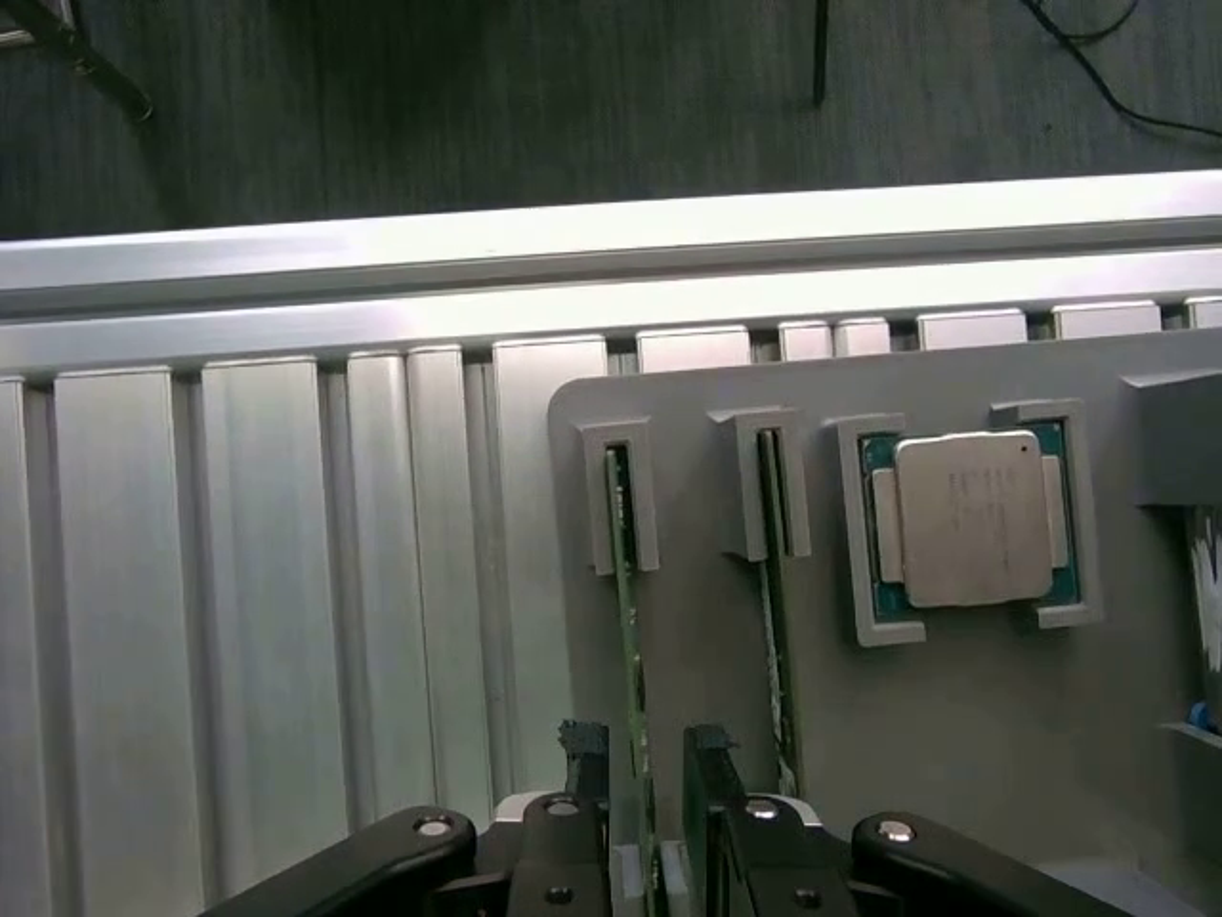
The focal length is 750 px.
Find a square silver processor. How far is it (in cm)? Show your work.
Position in the image: (967, 516)
Opposite edges: (967, 435), (980, 604)
Apparent size = sqrt((980 - 967)**2 + (604 - 435)**2) = 169 px
Actual size ~ 4.3 cm
Distance from the camera = focal length * actual size / apparent size = 750 * 4.3 / 169 = 19.1 cm
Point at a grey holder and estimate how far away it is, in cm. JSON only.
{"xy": [993, 767], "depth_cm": 20.0}
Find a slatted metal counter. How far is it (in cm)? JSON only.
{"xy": [268, 575], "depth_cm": 20.2}
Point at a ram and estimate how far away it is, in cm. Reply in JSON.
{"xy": [627, 629], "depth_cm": 17.6}
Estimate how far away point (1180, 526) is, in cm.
20.5
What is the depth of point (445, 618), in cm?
20.4
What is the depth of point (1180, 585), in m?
0.20
